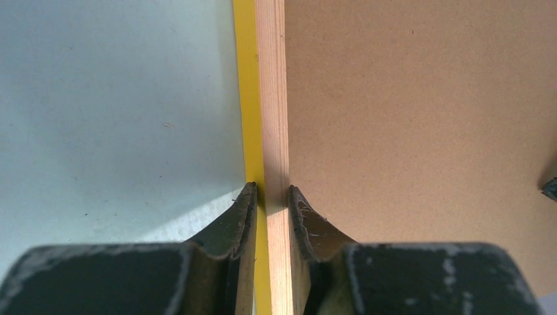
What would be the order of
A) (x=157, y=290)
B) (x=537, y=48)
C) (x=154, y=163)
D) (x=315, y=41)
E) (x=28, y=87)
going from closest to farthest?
(x=157, y=290) < (x=28, y=87) < (x=154, y=163) < (x=315, y=41) < (x=537, y=48)

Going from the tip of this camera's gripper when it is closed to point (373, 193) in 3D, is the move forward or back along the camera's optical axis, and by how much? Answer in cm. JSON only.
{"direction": "forward", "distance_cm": 3.0}

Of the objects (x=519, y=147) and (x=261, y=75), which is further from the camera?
(x=519, y=147)

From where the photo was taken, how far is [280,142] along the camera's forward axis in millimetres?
137

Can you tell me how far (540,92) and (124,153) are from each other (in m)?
0.278

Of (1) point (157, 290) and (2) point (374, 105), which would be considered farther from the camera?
(2) point (374, 105)

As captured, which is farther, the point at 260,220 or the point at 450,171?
the point at 450,171

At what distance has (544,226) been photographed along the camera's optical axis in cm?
24.9

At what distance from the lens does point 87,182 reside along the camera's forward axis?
110 millimetres

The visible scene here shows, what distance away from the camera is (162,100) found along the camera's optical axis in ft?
0.392

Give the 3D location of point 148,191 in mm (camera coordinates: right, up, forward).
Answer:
(-58, -14, 125)

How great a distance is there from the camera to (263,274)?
15.6cm

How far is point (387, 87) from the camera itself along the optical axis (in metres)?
0.165

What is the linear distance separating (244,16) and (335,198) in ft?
0.361

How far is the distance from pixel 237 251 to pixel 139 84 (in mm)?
84

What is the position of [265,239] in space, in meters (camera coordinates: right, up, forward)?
(-0.008, -0.043, 0.148)

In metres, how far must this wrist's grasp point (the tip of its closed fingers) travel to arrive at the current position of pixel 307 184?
0.021

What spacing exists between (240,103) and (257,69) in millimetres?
21

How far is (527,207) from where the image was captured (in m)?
0.237

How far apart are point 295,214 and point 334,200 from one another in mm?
74

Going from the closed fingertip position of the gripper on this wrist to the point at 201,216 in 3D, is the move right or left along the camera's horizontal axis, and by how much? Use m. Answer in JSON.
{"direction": "left", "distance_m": 0.038}

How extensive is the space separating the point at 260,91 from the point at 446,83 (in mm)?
127

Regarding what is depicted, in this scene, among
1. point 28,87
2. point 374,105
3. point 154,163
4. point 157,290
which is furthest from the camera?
point 374,105

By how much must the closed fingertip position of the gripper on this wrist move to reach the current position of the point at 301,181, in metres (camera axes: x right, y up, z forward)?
(0.014, 0.005, 0.010)

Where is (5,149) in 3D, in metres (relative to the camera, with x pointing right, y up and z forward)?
(-0.093, 0.003, 0.095)

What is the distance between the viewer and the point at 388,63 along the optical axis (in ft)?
0.531

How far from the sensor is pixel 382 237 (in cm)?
19.1
